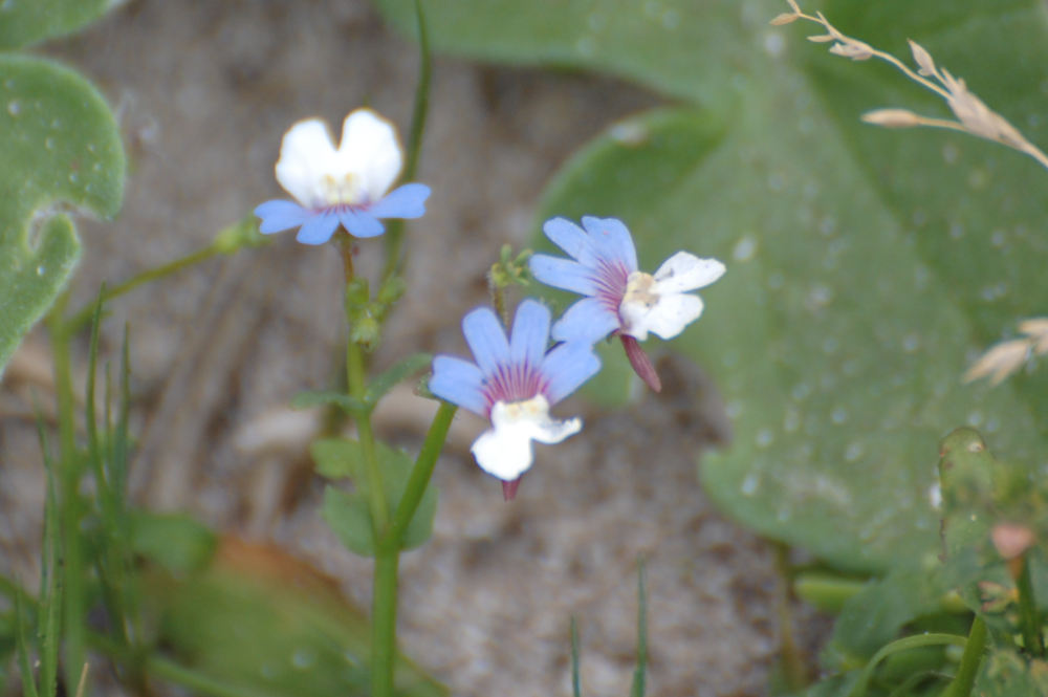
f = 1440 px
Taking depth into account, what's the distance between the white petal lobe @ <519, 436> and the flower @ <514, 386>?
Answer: about 5 millimetres
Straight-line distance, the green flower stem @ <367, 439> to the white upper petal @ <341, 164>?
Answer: about 22 millimetres
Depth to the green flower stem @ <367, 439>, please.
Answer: about 115 millimetres
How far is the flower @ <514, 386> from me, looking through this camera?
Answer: about 105 millimetres
